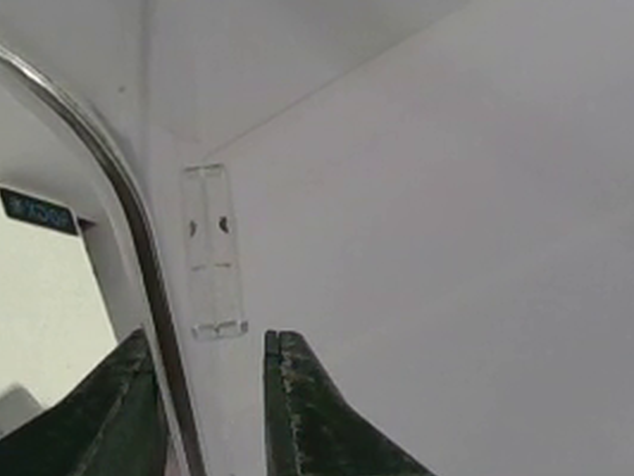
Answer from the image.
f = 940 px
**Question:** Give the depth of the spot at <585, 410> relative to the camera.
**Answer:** 782 mm

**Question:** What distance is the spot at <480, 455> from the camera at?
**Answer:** 809 mm

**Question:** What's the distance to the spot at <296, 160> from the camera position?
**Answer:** 928 mm

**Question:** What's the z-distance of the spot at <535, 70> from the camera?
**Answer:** 847 mm

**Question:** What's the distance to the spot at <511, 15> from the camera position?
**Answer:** 863 mm

